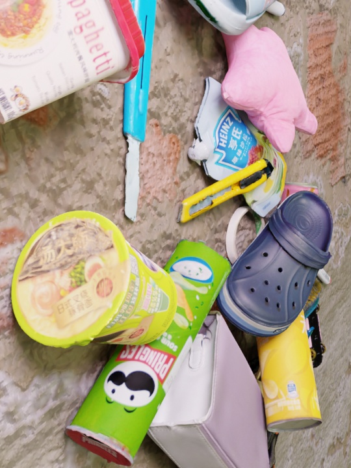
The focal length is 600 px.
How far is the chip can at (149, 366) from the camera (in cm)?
61.6
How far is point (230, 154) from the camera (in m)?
0.737
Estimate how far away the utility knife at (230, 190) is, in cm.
71.7
